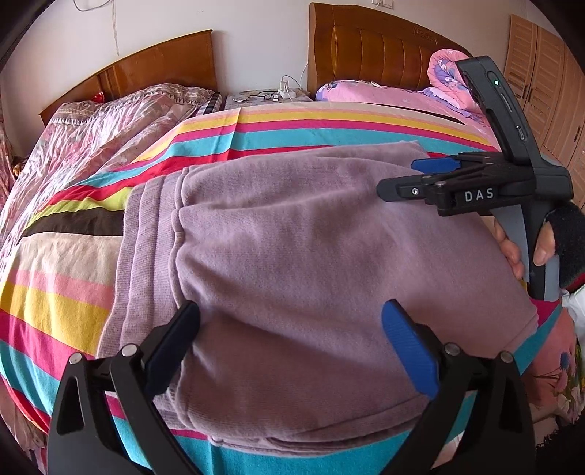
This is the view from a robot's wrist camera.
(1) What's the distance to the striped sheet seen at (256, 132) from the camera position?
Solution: 13.1 inches
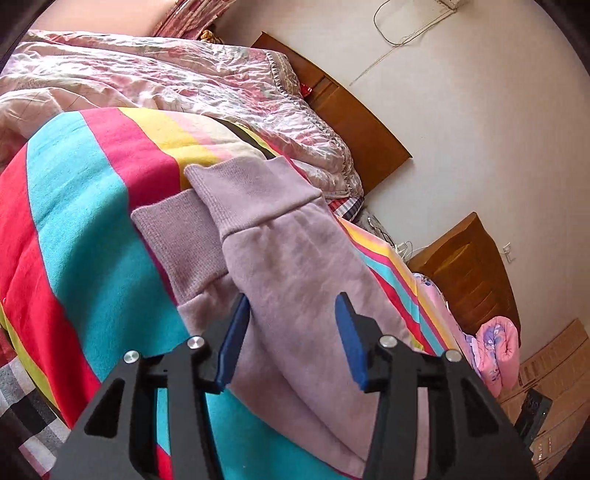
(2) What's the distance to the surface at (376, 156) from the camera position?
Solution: 53.6 inches
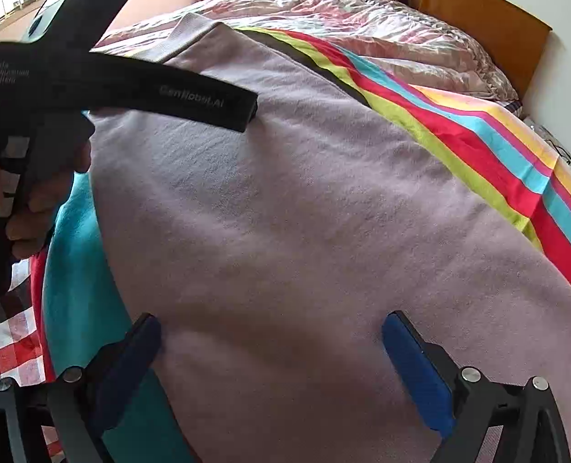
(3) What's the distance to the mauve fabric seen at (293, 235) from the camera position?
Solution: 5.2 inches
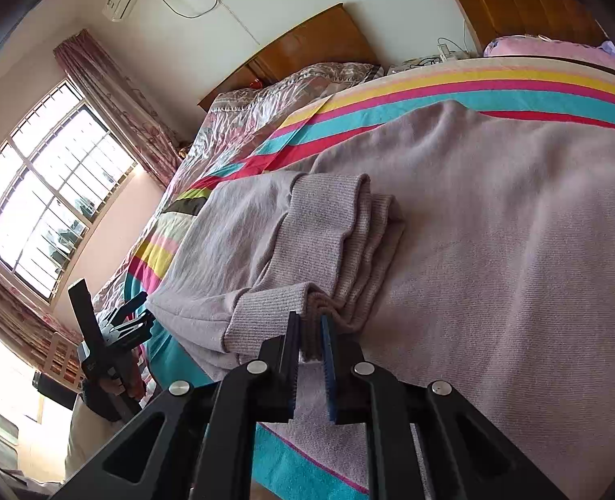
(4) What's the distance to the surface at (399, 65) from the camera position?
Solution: 40.4 inches
